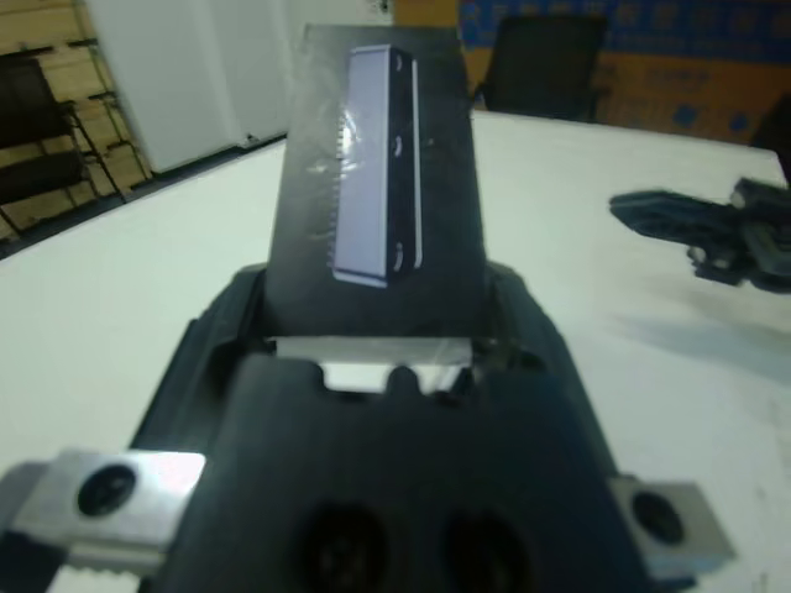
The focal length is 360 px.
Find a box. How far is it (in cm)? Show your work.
Pixel: (377, 253)
Edges: (282, 180), (476, 182)
Apparent span = sqrt((476 - 282)^2 + (182 - 180)^2) = 194 px
Real span ≈ 5.6 cm
Depth = focal length * real span / apparent span = 360 * 5.6 / 194 = 10.4 cm
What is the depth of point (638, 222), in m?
0.268
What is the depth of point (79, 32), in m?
2.024
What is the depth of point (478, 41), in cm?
178.2
